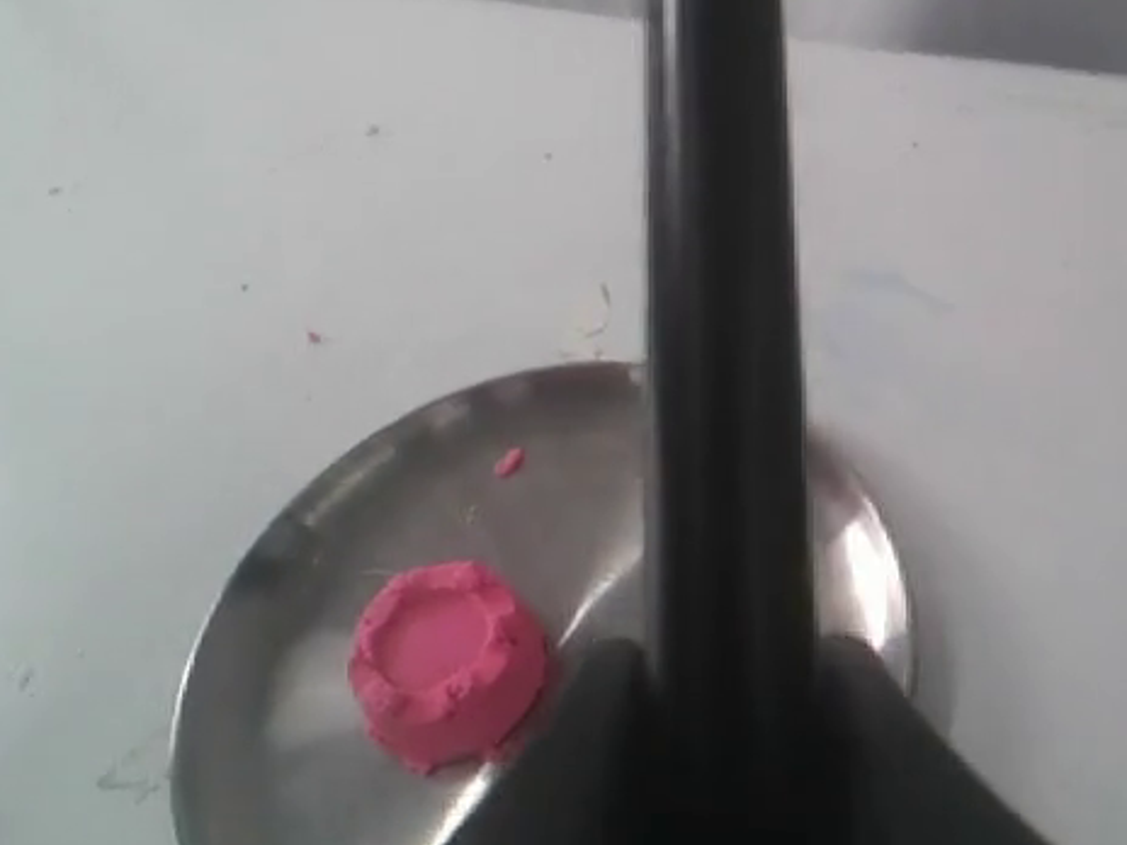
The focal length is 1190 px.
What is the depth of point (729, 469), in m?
0.103
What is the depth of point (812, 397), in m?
0.491
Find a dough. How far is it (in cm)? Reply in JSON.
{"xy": [443, 666], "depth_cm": 40.7}
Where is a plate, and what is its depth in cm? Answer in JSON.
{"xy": [297, 586], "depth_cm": 45.4}
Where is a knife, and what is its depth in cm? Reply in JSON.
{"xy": [722, 246], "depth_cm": 10.9}
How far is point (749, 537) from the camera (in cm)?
10.2
